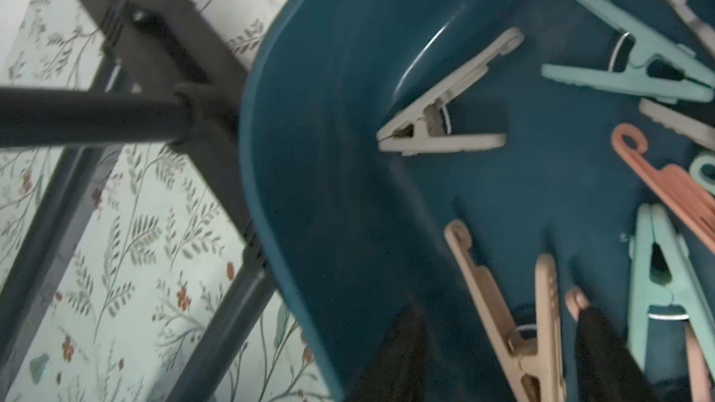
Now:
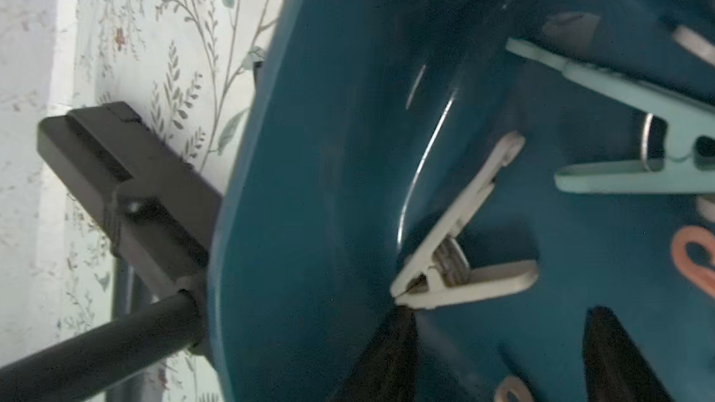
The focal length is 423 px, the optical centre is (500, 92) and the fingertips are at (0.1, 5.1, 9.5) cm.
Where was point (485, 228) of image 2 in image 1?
[469, 104]
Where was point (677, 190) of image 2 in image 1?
[629, 90]
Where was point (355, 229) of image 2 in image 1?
[353, 88]
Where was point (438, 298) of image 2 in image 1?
[420, 144]
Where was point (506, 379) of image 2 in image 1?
[455, 221]
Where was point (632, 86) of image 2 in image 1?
[617, 10]
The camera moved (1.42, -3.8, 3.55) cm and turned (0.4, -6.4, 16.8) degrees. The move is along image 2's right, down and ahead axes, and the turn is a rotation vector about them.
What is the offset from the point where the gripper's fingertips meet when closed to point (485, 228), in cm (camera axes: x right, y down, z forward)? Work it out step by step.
Same point in image 1: (469, 104)
Lens distortion: small
Corrected for the turn = (469, 104) rotated by (-0.4, 6.4, -16.8) degrees = (521, 108)
Shift in y = 108 - 228 = -120 px
Pixels from centre = 108 - 92 = 16 px
Depth = (focal length · move down - pixels from centre · move ahead) / shift = (423 · (-3.8) - 16 · 3.55) / (-120) = (-1607.4 - 56.8) / (-120) = -1664.2 / (-120) = 13.9 cm
Right of the camera ≈ -0.5 cm
Down from the camera ≈ 4.2 cm
Offset = (right, down, depth) - fingertips = (-0.5, 4.2, 13.9) - (0.1, 5.1, 9.5) = (-0.6, -0.9, 4.4) cm
If I closed now, would that point be between the fingertips? no
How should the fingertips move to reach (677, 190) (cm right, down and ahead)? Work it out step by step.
Same point in image 1: (629, 90)
Lens distortion: small
Corrected for the turn = (629, 90) rotated by (-0.4, 6.4, -16.8) degrees = (676, 47)
Shift in y = 47 - 190 = -143 px
Pixels from centre = 47 - 92 = -45 px
Depth = (focal length · move down - pixels from centre · move ahead) / shift = (423 · (-3.8) - (-45) · 3.55) / (-143) = (-1607.4 - (-159.75)) / (-143) = -1447.65 / (-143) = 10.1 cm
Right of the camera = (x - centre x) · depth / focal length = (677 - 500) · 10.1 / 423 = 4.2 cm
Down from the camera = (y - centre y) · depth / focal length = (190 - 92) · 10.1 / 423 = 2.3 cm
Offset = (right, down, depth) - fingertips = (4.2, 2.3, 10.1) - (0.1, 5.1, 9.5) = (4.1, -2.8, 0.6) cm
If I closed now, would that point be between the fingertips? no
